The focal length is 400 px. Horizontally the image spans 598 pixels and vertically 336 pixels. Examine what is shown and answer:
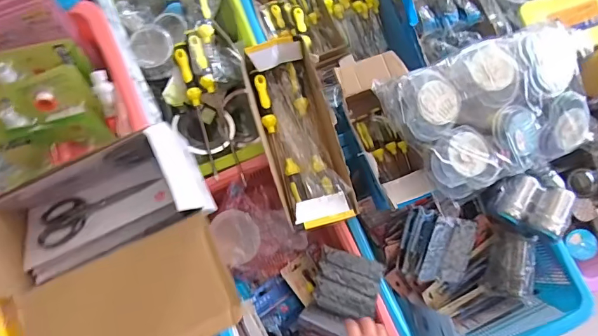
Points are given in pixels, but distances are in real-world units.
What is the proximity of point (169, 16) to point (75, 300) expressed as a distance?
0.542 meters

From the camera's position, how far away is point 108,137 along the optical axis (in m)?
0.524

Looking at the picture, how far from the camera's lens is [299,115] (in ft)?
2.359

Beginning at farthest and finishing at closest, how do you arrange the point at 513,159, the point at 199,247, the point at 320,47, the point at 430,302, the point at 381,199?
the point at 320,47 > the point at 430,302 > the point at 381,199 > the point at 513,159 > the point at 199,247

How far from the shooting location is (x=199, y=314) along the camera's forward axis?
0.404 metres

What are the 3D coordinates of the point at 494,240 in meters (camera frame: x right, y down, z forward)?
(0.353, 0.131, 0.726)

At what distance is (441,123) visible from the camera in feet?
1.909

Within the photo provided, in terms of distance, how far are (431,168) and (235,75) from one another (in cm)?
37.0

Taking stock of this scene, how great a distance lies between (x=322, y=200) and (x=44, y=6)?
1.507 feet

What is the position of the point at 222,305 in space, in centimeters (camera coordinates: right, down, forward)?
(-7.6, 13.7, 40.0)

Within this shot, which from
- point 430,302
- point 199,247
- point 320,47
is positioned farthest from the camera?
point 320,47

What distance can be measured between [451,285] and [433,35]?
0.446 m

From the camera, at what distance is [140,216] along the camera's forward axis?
44.1 centimetres

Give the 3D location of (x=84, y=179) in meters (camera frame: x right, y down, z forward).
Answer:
(-0.253, 0.014, 0.475)

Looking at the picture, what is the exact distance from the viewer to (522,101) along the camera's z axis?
0.597 m

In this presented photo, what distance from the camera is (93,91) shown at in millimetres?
529

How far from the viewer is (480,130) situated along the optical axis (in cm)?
59.6

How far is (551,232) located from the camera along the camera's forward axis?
64.7cm

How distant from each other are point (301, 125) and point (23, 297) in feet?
1.534

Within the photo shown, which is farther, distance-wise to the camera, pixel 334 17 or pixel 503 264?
pixel 334 17

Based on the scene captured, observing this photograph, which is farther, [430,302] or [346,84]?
[430,302]

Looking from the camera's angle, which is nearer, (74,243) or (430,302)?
(74,243)

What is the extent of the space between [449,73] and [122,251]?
496 mm
